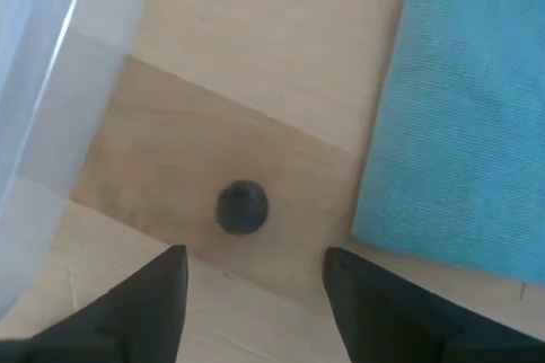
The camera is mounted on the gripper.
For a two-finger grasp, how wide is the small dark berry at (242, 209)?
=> I'd put it at 1.5cm.
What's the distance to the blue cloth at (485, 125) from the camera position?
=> Roughly 9.2cm from the viewpoint.
